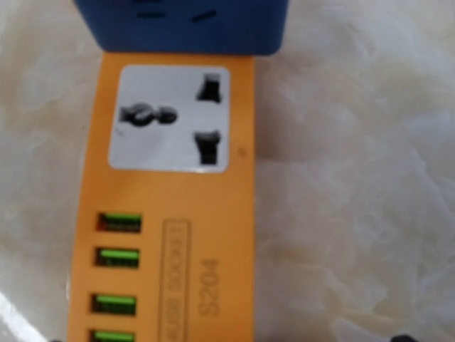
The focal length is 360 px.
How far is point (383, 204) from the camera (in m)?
0.128
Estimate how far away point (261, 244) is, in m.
0.124
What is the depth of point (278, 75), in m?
0.143
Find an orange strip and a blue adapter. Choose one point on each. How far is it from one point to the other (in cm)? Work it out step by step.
Orange strip: pixel (178, 214), depth ~ 9.5 cm
Blue adapter: pixel (185, 25), depth ~ 9.6 cm
Gap across the image ~ 5.2 cm
Depth gap = 9.6 - 9.5 = 0.1 cm
Distance = sqrt(gap across the image**2 + depth gap**2) = sqrt(5.2**2 + 0.1**2) = 5.2 cm
